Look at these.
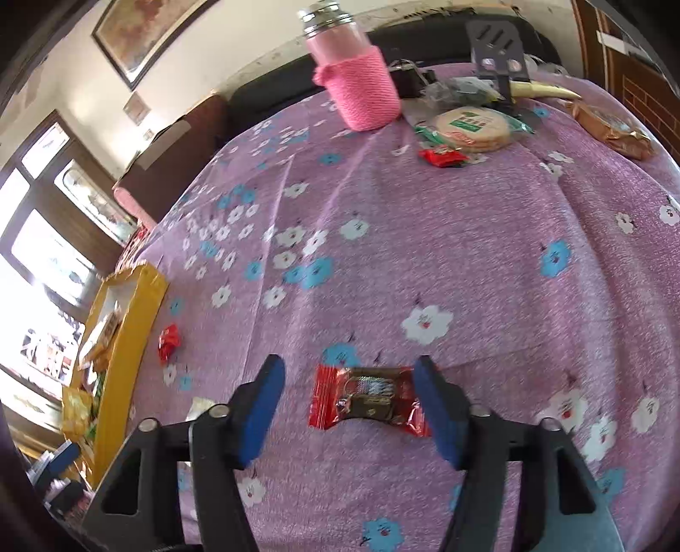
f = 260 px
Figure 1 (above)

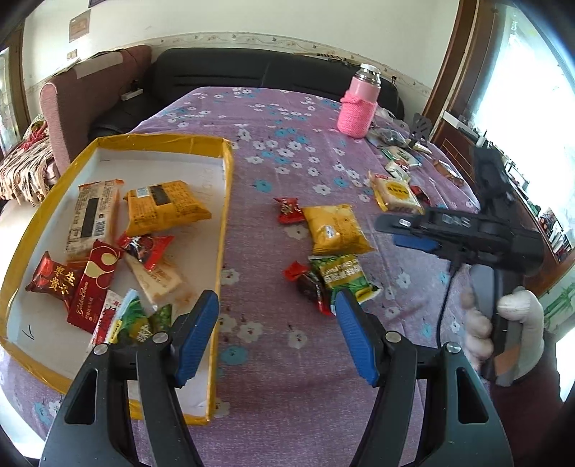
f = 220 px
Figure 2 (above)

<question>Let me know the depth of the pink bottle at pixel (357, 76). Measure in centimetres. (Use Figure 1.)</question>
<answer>22 cm.</answer>
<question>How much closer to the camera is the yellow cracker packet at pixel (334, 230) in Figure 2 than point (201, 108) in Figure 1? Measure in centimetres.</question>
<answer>94 cm.</answer>
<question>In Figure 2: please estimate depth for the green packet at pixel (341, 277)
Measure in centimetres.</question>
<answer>20 cm.</answer>
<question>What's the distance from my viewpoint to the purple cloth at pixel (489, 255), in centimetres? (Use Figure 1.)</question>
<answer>14 cm.</answer>
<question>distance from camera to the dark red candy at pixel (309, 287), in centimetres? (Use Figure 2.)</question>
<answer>20 cm.</answer>
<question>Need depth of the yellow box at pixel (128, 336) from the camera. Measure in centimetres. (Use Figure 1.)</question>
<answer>22 cm.</answer>
